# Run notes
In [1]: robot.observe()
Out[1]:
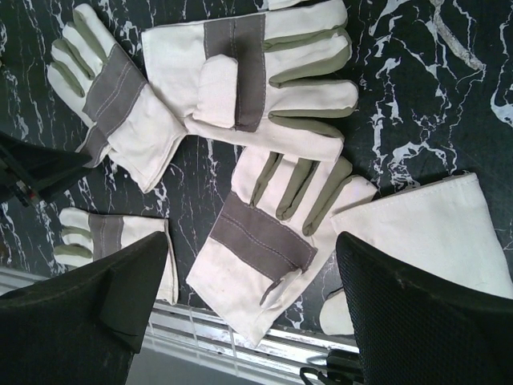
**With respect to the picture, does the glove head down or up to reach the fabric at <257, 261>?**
down

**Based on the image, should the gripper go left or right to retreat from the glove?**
right

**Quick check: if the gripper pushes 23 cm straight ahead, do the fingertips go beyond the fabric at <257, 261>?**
yep

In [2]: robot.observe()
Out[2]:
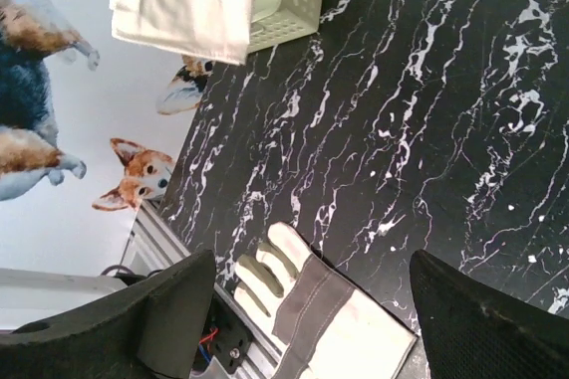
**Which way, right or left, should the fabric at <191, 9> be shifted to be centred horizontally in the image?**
right

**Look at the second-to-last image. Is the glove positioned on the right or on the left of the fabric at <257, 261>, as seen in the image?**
left

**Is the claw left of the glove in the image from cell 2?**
yep

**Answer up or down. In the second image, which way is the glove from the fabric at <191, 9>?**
down

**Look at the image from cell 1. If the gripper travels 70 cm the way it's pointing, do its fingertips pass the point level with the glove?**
yep

